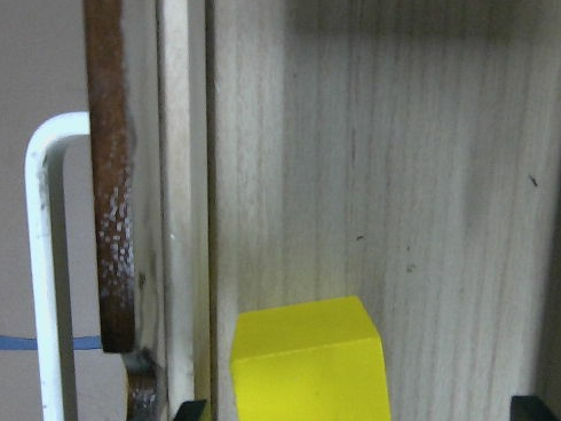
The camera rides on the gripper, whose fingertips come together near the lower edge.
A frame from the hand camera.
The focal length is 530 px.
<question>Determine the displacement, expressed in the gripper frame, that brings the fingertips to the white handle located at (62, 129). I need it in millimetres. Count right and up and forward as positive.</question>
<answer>[-90, 85, 11]</answer>
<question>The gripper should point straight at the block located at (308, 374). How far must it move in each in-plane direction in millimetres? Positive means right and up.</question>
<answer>[-15, 11]</answer>
